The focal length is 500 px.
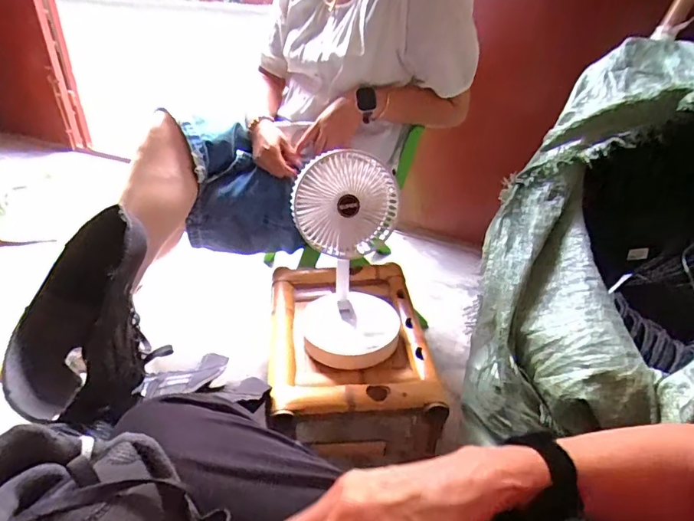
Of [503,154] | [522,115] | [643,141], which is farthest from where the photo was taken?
[503,154]

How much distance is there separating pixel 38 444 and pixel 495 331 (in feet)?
1.757

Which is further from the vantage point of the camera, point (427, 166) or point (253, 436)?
point (427, 166)

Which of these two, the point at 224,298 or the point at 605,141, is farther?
the point at 224,298

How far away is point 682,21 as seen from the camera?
3.352ft

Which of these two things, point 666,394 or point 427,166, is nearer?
point 666,394

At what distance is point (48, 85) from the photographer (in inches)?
84.32

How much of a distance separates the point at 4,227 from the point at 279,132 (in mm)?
1218

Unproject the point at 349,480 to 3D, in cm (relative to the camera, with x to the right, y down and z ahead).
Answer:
(0.2, 13.8, 31.3)

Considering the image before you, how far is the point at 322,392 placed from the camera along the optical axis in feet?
2.428

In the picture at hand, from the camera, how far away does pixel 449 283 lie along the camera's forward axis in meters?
1.450

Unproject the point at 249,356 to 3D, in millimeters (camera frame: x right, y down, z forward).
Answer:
(-315, 310, 1607)

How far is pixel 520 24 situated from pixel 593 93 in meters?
0.158

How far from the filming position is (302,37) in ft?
3.430

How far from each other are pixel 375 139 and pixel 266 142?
8.75 inches

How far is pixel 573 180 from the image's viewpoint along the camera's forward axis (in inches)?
29.19

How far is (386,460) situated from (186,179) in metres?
0.614

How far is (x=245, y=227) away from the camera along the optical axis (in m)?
1.045

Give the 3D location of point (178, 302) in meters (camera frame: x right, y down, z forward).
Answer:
(-0.500, 0.124, 1.483)

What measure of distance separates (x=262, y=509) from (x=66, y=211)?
1.678 meters

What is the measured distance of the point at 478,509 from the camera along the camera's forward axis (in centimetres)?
29.6

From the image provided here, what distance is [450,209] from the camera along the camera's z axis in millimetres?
1530

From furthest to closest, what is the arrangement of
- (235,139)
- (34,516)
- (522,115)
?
(522,115)
(235,139)
(34,516)
